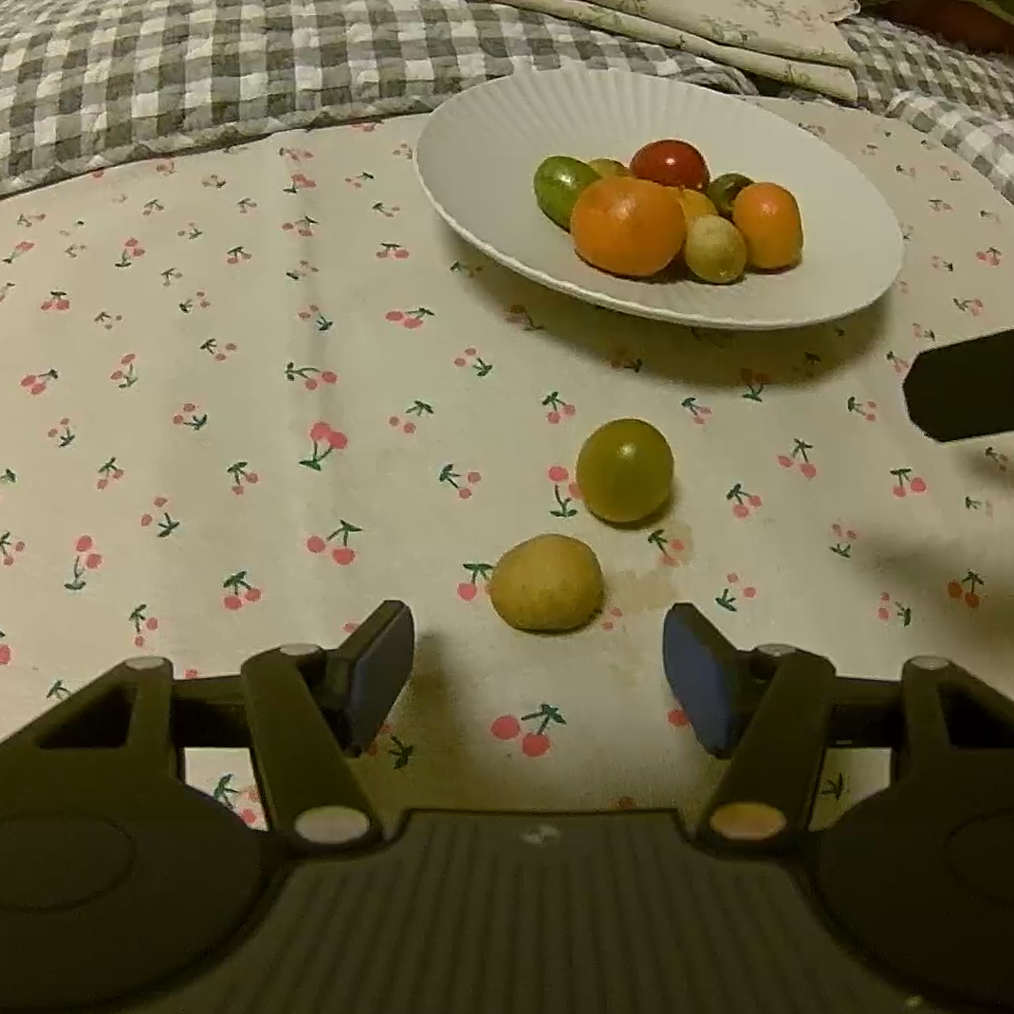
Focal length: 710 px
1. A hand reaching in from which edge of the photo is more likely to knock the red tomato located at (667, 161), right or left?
right
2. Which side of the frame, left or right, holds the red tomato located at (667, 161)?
right
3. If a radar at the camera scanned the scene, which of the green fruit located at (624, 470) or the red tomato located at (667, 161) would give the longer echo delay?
the red tomato
